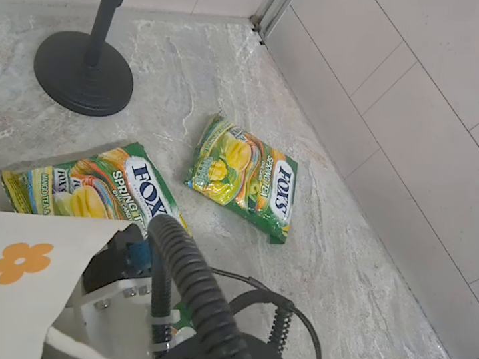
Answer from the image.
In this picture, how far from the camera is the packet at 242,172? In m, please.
0.574 m
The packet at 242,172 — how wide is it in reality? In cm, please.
14.3 cm
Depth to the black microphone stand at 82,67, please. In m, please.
0.522 m
